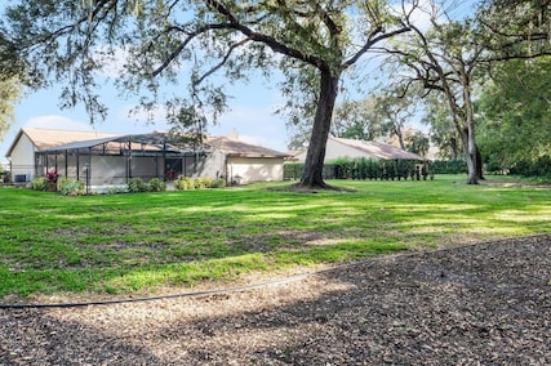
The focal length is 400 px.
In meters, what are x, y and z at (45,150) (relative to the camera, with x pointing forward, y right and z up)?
(20.70, -12.59, 1.80)

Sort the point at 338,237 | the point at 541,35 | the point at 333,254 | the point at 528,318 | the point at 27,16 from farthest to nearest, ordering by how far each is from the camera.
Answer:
the point at 541,35 → the point at 27,16 → the point at 338,237 → the point at 333,254 → the point at 528,318

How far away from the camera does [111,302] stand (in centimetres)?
400

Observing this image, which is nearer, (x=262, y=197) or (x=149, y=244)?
(x=149, y=244)

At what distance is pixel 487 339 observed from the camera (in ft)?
11.1

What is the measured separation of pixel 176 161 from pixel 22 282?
19780 mm

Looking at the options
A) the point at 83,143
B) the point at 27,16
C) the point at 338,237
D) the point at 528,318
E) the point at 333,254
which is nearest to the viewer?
the point at 528,318

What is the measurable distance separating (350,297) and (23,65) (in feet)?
32.1

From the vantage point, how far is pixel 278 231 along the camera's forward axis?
7.64 metres

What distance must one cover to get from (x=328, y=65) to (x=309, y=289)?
31.4ft

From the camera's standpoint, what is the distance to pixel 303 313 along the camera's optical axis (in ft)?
12.7

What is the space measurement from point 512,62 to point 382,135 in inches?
1528

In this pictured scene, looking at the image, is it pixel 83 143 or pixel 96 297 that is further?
pixel 83 143

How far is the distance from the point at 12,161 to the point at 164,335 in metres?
29.4

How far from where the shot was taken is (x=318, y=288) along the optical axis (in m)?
4.61

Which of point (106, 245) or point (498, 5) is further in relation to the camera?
point (498, 5)

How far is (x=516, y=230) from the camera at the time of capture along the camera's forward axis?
8.00 meters

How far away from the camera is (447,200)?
13.1m

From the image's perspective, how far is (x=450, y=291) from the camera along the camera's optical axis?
4.53 m

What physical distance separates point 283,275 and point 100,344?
2460 millimetres

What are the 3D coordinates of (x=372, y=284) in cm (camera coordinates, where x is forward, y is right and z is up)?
(474, 110, -117)

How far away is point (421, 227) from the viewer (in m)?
8.11

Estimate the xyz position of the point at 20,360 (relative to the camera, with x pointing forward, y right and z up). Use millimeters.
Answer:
(2833, -1907, -1323)
